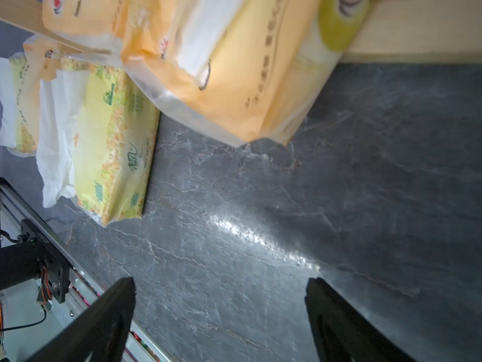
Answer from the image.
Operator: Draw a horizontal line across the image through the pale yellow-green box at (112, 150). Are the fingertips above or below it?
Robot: below
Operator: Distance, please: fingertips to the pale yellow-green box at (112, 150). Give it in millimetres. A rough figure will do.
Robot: 125
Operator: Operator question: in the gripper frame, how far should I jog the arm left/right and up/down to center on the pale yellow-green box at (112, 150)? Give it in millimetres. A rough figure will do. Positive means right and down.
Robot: (-83, -34)
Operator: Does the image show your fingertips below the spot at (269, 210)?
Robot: yes
